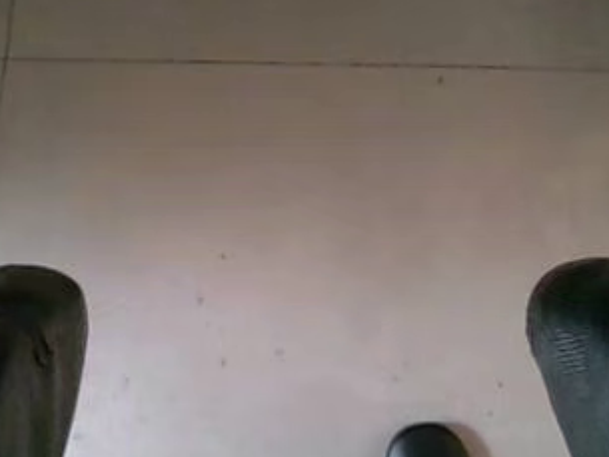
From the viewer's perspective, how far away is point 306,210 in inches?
26.02

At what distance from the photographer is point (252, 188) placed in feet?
2.187

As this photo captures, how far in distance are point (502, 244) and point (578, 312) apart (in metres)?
0.570

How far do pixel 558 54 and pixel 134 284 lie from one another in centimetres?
39.3

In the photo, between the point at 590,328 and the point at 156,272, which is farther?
the point at 156,272

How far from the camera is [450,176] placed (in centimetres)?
66.0

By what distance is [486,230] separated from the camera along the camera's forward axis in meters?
0.651

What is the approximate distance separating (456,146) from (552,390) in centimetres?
57.6

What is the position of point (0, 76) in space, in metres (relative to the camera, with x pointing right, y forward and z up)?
(-0.265, 0.698, 0.132)

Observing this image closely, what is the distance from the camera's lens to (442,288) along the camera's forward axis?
0.644 metres

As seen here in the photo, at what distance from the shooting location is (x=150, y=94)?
68.7 cm

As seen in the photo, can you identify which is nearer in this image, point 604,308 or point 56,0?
point 604,308

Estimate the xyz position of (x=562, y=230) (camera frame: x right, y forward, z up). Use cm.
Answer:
(20.1, 64.9, -0.2)

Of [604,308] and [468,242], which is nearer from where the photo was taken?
[604,308]

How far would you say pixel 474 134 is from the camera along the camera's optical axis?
666mm

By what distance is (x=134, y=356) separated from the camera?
64.6 centimetres

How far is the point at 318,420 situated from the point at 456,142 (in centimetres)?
24.8

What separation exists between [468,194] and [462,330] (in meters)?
0.108

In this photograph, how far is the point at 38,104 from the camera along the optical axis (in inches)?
27.23

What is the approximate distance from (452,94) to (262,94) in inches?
6.12

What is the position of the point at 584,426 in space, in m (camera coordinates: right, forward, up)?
(0.031, 0.090, -0.022)
